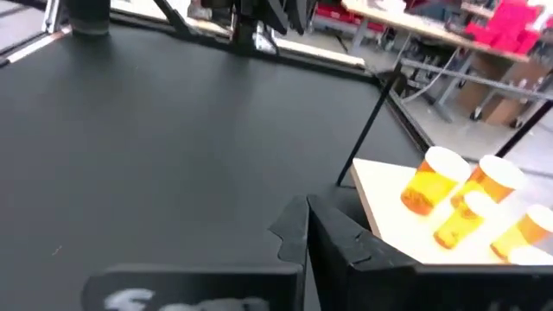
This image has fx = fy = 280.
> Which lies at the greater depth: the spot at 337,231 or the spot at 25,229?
the spot at 25,229
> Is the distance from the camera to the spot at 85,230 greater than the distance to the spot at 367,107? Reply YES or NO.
NO
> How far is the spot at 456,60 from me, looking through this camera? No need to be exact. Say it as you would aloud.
two hundred eighty-nine centimetres
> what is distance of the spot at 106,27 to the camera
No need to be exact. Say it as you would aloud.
fifty-seven centimetres
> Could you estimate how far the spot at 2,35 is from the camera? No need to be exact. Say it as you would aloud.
forty-eight centimetres
